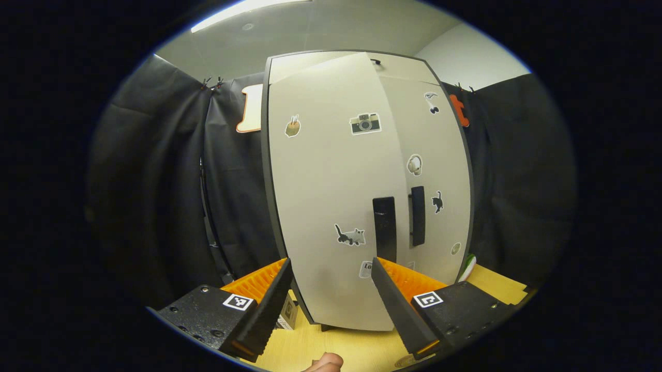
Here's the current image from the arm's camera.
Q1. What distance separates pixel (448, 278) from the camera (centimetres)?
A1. 33.5 centimeters

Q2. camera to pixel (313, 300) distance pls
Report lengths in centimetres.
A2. 33.1 centimeters

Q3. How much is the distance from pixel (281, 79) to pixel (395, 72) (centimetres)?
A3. 30.6 centimeters

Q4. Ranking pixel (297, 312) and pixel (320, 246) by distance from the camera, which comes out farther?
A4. Pixel (297, 312)

